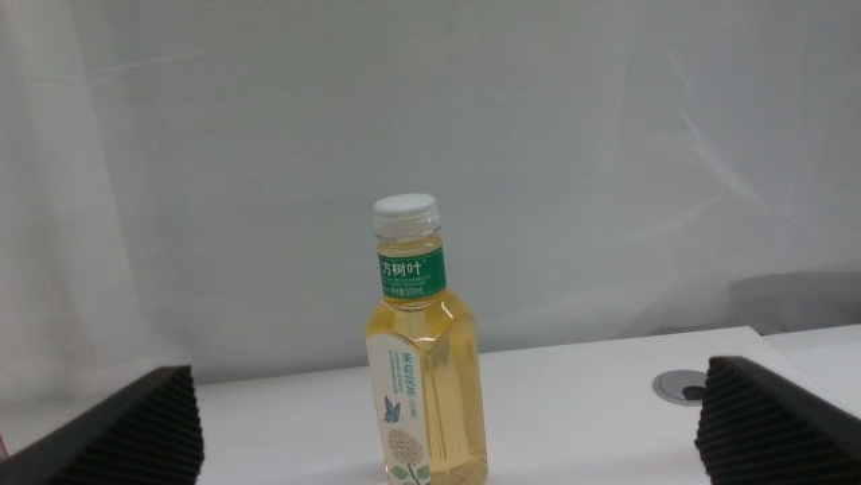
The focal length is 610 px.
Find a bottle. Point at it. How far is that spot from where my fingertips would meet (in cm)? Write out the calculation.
Where the fingertips would meet: at (458, 409), depth ≈ 11.9 cm
Bottle: at (420, 334), depth ≈ 35.5 cm
Ahead = object depth - fingertip depth = 35.5 - 11.9 = 23.6 cm
Right of the fingertips ≈ -0.8 cm
Down from the fingertips ≈ 2.0 cm
Total distance = √(ahead² + right² + down²) = √(23.6² + (-0.8)² + 2.0²) = 23.7 cm
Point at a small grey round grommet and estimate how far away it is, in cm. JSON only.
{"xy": [680, 384], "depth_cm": 50.8}
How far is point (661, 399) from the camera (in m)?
0.494
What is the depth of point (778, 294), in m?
0.641
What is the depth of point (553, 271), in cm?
60.8
